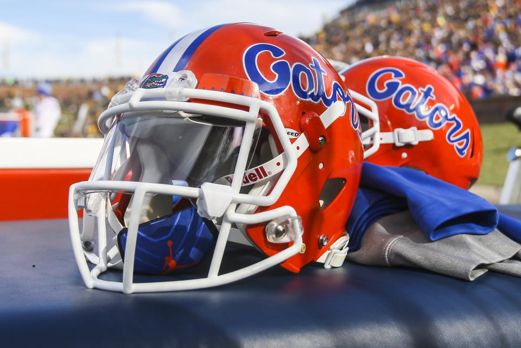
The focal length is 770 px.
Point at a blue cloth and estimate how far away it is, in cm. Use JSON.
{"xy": [421, 203], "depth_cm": 88.4}
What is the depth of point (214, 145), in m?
0.81
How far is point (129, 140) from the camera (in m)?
0.83
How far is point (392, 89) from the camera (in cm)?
112.2
